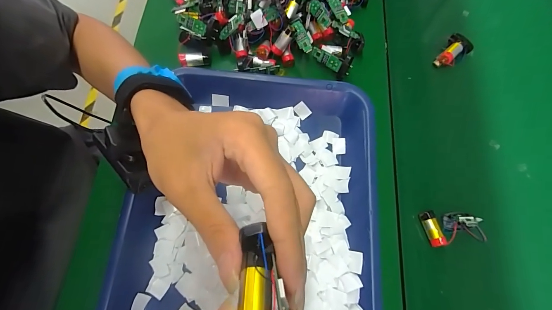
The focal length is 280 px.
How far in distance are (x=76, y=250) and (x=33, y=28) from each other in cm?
22.9

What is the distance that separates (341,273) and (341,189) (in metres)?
0.087

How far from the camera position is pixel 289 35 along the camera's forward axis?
340 mm

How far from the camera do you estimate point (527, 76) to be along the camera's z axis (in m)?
0.569

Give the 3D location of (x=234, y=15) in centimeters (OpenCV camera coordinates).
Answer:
(-5.2, -17.5, 34.6)

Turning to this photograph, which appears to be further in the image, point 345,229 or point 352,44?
point 352,44

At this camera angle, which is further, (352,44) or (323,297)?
(352,44)

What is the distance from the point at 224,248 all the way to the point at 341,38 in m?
0.338

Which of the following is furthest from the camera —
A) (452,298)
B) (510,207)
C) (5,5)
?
(510,207)

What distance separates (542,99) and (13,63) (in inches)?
33.41

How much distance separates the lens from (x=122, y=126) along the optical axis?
8.82 inches

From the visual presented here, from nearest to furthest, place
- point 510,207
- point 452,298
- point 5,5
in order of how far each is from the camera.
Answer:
point 5,5, point 452,298, point 510,207

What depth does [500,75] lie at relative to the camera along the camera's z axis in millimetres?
588

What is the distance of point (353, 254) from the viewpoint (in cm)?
27.6

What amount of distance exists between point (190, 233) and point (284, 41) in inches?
9.90

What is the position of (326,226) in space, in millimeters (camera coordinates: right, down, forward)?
(53, 76, 293)

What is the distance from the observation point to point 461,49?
373 millimetres

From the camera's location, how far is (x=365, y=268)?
26.7cm

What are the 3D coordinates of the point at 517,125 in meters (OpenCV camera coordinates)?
(0.544, -0.065, 0.623)

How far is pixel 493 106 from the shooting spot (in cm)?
63.1

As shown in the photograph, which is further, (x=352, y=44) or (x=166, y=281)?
(x=352, y=44)

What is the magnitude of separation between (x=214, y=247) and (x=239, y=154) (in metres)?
0.049

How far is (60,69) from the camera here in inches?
10.54
